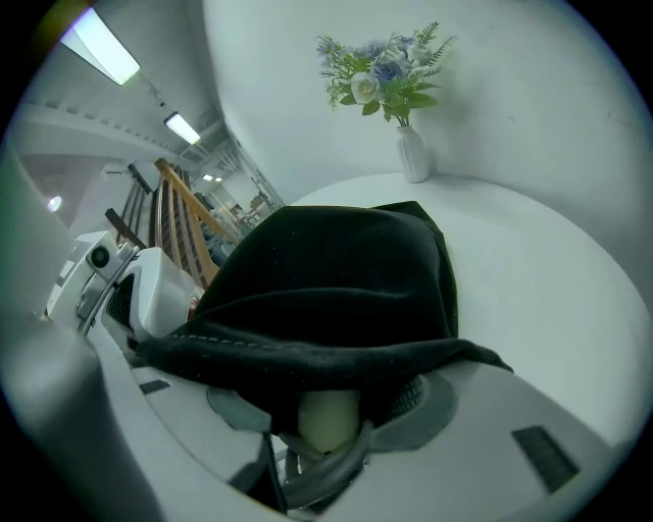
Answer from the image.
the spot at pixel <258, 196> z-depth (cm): 417
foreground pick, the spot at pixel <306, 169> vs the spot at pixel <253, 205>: spot at pixel <306, 169>
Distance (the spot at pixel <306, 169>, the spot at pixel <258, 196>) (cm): 400
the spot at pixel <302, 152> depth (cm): 79
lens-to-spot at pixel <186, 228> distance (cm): 151
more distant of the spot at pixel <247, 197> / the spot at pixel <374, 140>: spot at pixel <247, 197>
